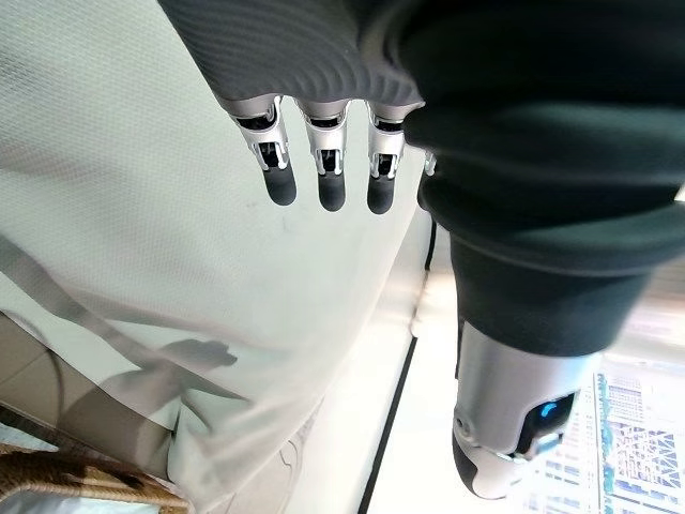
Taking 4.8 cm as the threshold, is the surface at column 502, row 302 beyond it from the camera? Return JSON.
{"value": true}

